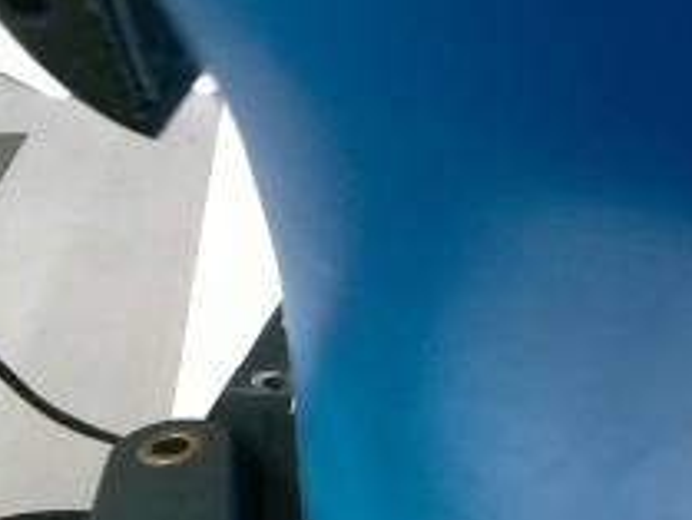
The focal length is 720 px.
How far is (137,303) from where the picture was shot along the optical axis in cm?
119.9

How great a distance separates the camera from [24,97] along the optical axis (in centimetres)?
171.3

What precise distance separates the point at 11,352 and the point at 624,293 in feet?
3.985

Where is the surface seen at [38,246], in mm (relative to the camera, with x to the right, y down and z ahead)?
(-516, -21, 1319)

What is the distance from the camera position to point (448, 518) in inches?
2.42

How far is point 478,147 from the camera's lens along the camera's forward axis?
0.142 feet

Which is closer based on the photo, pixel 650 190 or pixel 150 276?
pixel 650 190

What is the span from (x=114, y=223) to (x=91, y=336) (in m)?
0.269

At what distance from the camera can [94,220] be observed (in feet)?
4.479

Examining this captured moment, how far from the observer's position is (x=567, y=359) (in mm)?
49

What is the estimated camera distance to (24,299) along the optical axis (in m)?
1.224

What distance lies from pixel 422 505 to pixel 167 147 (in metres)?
1.518

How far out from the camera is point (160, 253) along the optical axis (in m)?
1.281

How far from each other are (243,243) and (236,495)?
22.9cm

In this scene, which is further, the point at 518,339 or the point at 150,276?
the point at 150,276

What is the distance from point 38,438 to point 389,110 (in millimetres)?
1087

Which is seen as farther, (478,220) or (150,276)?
(150,276)

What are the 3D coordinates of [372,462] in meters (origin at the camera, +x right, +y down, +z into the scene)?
(0.002, 0.018, 0.063)

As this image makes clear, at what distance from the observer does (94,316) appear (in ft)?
3.878

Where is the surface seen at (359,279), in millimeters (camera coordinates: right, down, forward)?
(1, 1, 53)

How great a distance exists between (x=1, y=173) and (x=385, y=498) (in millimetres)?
1580
